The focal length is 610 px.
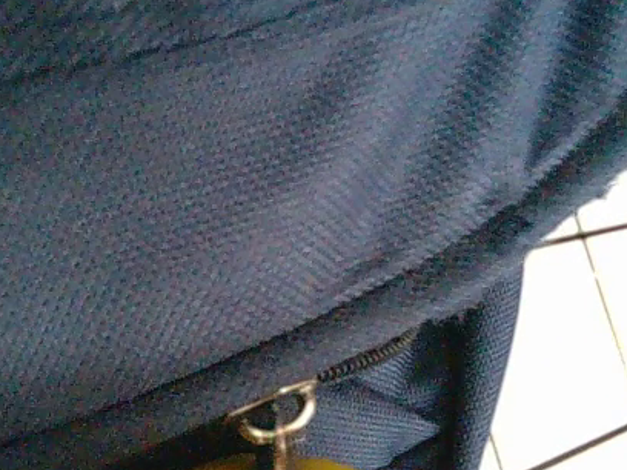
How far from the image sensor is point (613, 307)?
333 millimetres

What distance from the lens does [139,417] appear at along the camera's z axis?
0.072m

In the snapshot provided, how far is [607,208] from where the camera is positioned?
1.156 feet

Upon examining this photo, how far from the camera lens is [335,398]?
12.4 centimetres

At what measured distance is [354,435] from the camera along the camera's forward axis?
12.7cm

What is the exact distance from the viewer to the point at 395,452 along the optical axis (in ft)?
0.460

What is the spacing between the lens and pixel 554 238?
324 mm

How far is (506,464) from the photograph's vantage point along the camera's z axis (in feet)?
0.893
